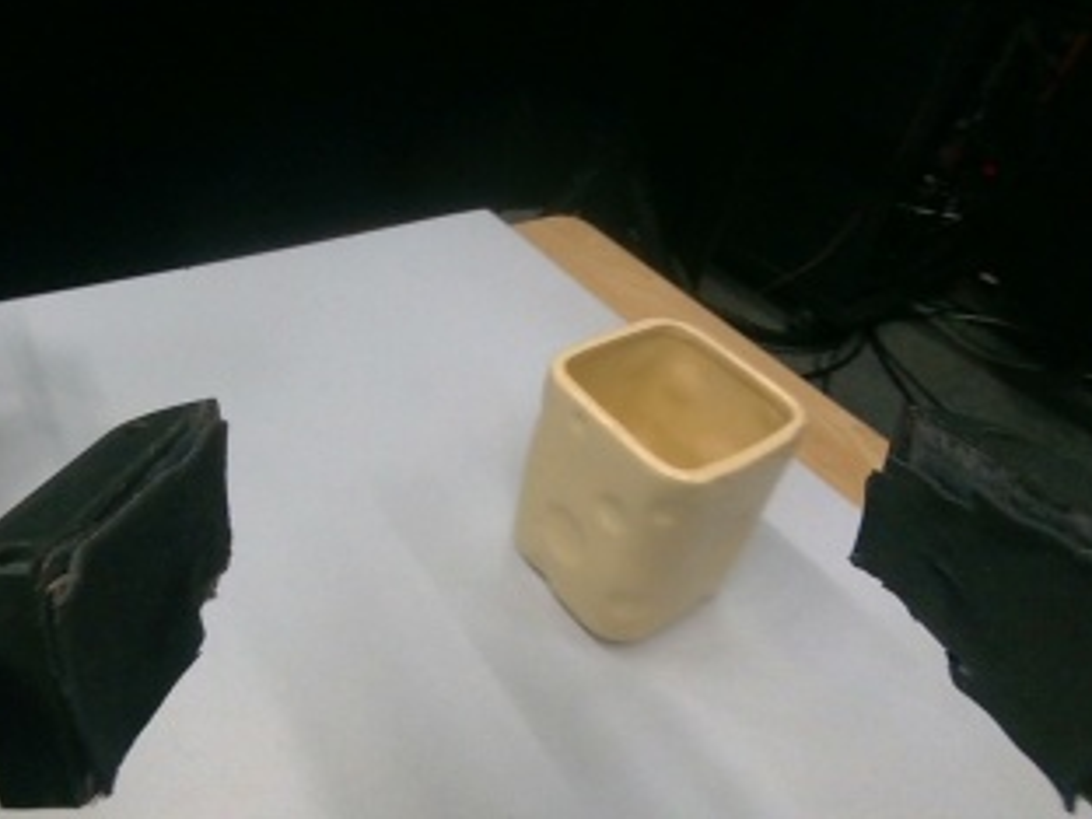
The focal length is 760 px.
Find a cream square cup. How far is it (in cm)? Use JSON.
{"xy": [666, 428], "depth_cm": 35.0}
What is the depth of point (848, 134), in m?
1.361
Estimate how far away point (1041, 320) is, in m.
1.525
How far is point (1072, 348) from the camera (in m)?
1.439
